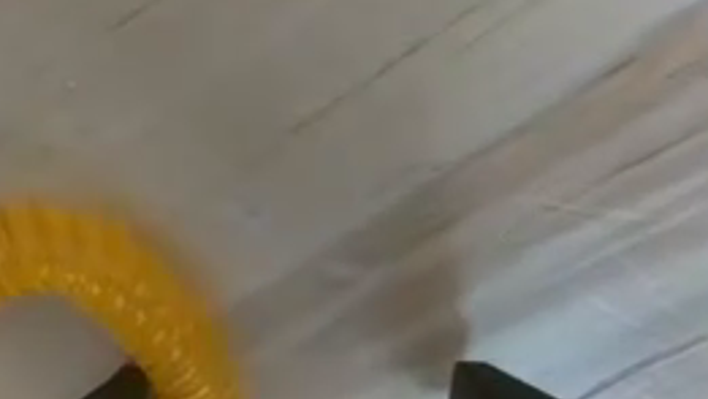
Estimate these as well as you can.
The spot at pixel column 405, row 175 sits 9.8 cm from the camera.
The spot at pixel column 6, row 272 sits 8.8 cm from the camera.
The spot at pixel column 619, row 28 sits 9.5 cm from the camera.
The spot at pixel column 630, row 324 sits 11.3 cm from the camera.
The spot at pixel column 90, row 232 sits 9.1 cm from the camera.
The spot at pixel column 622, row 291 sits 11.1 cm from the camera.
